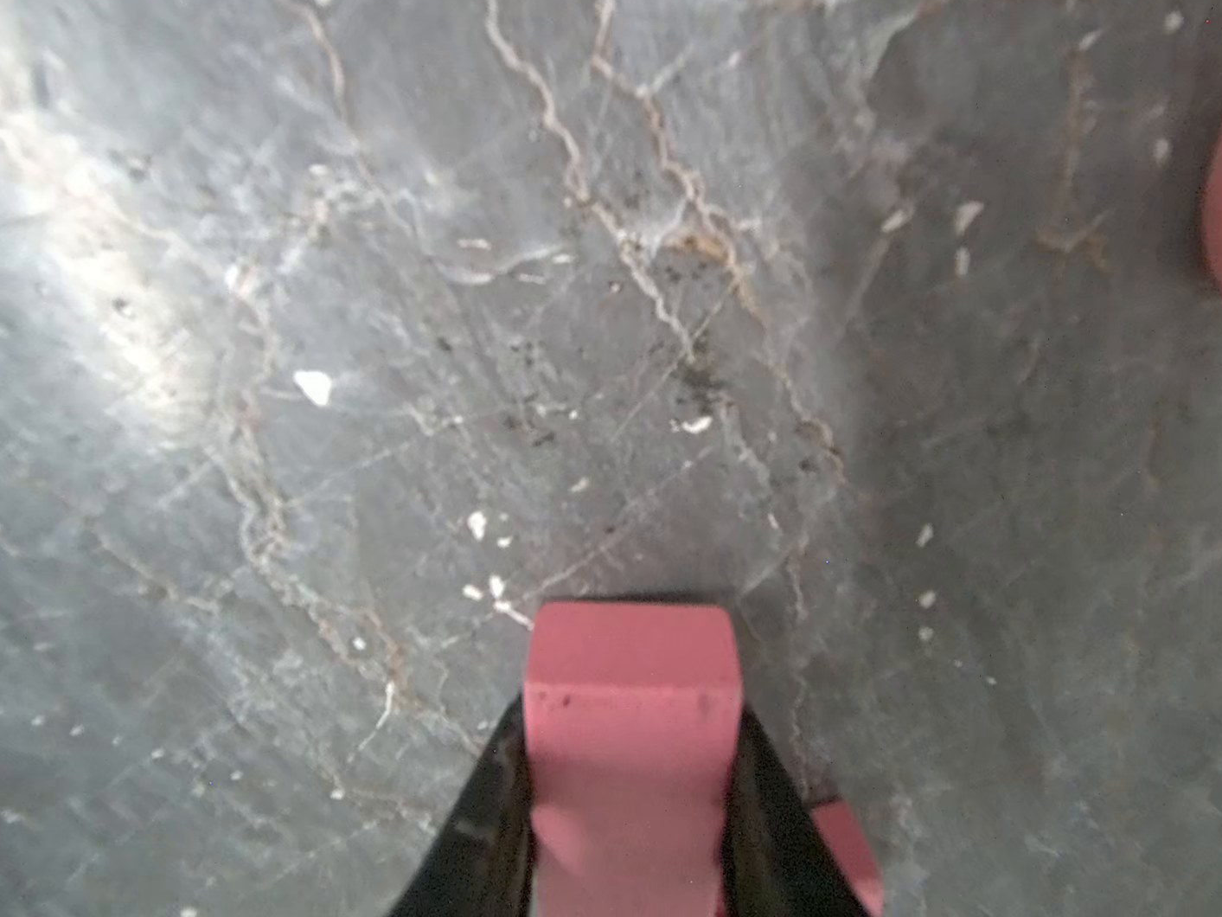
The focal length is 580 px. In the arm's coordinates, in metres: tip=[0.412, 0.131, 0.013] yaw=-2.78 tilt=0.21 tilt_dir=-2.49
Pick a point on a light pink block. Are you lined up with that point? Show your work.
Light pink block: at (628, 732)
Going straight down, the gripper lands at: (637, 730)
Offset right in the image ≈ -0.004 m
Offset up in the image ≈ 0.015 m
Image right, in the arm's axes = (cos(yaw), sin(yaw)) = (cos(-2.78), sin(-2.78)) = (-0.935, -0.354)
Image up, in the arm's axes = (-sin(yaw), cos(yaw)) = (0.354, -0.935)
Move = offset right · image right + offset up · image up = -0.004 · (-0.935, -0.354) + 0.015 · (0.354, -0.935) = (0.009, -0.013) m
Goal = tip + move = (0.412, 0.131) + (0.009, -0.013) = (0.421, 0.118) m
Distance to move = √(0.009² + (-0.013)²) = 0.016 m
Lined up (within 0.02 m)? 0.016 < 0.02, so yes
